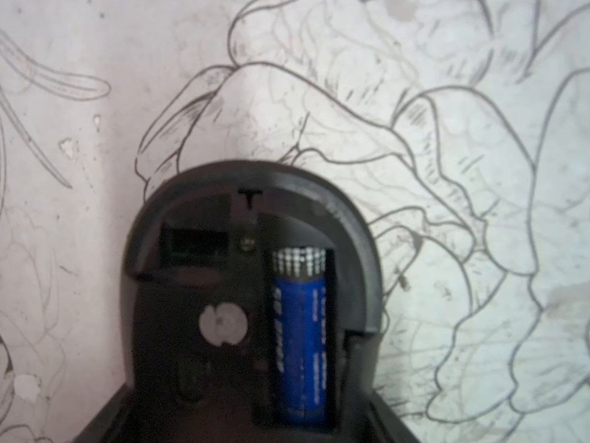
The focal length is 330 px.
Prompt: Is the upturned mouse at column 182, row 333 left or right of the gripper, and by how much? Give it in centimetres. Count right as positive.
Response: -1.4

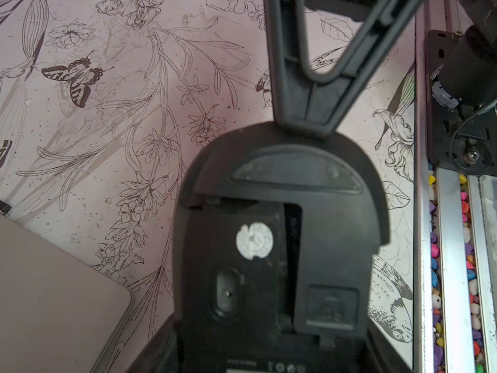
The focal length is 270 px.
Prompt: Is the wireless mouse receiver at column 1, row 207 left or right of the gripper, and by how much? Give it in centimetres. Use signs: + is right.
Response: -24.6

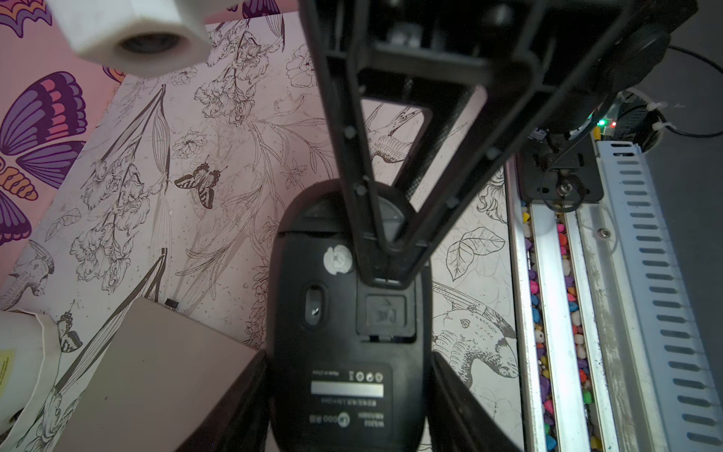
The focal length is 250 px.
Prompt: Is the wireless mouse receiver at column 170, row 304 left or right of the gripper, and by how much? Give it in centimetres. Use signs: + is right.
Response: -21.9

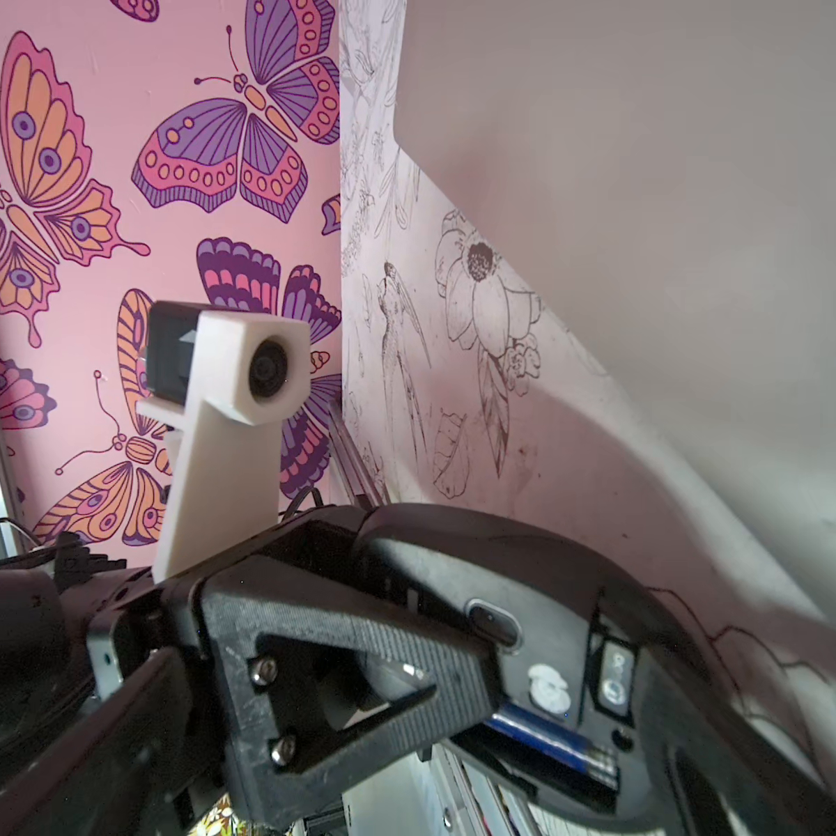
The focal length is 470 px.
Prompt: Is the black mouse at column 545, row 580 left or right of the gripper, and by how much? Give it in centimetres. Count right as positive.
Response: 3.1

